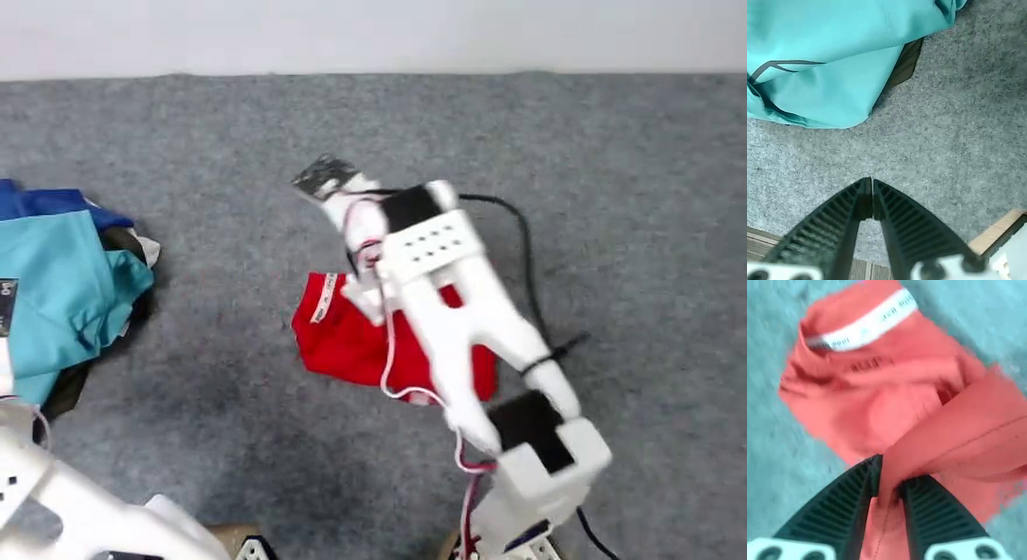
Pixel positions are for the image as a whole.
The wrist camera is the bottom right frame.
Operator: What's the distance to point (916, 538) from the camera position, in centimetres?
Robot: Estimated at 8.2 cm.
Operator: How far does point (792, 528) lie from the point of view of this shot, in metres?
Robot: Depth: 0.083 m.
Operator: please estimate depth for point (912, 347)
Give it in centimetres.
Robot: 15.6 cm from the camera.
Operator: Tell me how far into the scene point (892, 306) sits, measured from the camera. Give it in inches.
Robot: The depth is 6.1 in.
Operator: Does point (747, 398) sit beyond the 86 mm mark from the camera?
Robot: Yep
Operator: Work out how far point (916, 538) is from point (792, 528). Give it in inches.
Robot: About 1.5 in, straight-line.
